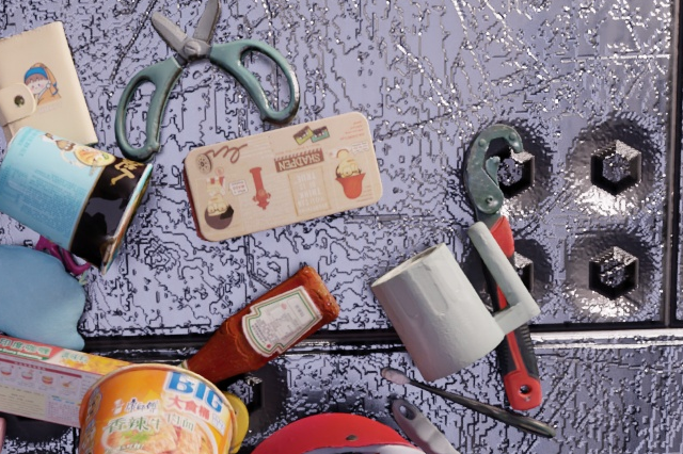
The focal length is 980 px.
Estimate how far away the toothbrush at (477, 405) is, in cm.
94.5
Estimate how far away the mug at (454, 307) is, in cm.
90.0
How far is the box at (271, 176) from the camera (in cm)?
89.6
